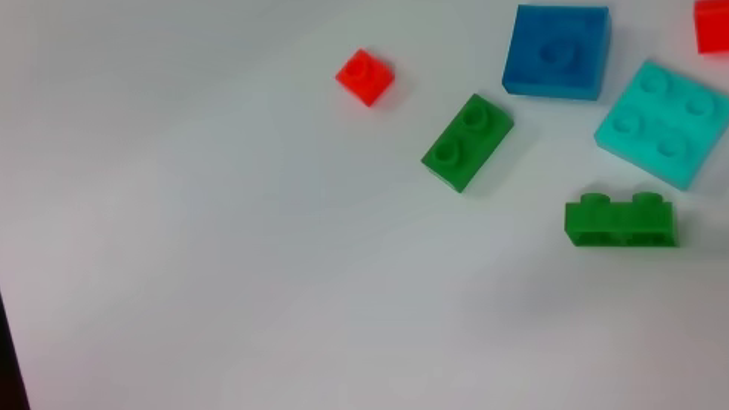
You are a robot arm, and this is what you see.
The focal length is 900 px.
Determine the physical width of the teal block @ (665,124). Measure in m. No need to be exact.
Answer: roughly 0.03 m
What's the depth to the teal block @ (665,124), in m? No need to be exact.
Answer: roughly 0.28 m
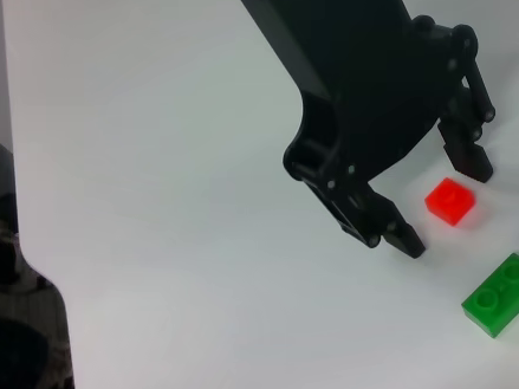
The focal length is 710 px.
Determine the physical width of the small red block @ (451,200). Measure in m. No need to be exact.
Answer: roughly 0.02 m
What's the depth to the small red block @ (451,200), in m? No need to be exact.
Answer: roughly 0.32 m
